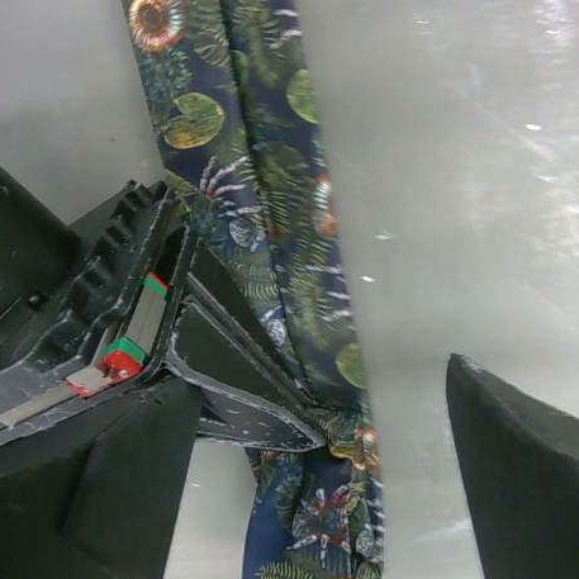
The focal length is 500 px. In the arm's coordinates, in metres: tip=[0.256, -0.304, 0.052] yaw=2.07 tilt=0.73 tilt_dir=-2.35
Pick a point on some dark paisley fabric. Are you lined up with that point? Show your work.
Dark paisley fabric: at (223, 66)
Spot straight below the gripper: (343, 344)
Error right in the picture ≈ -0.033 m
Error up in the picture ≈ 0.091 m
Picture right, in the arm's axes = (cos(yaw), sin(yaw)) = (cos(2.07), sin(2.07)) = (-0.479, 0.878)
Picture up, in the arm's axes = (-sin(yaw), cos(yaw)) = (-0.878, -0.479)
Move = error right × picture right + error up × picture up = -0.033 × (-0.479, 0.878) + 0.091 × (-0.878, -0.479) = (-0.064, -0.073) m
New position = tip + move = (0.256, -0.304) + (-0.064, -0.073) = (0.192, -0.377) m
Distance to move = √((-0.064)² + (-0.073)²) = 0.097 m
Lined up (within 0.02 m)? 0.097 ≥ 0.02, so no
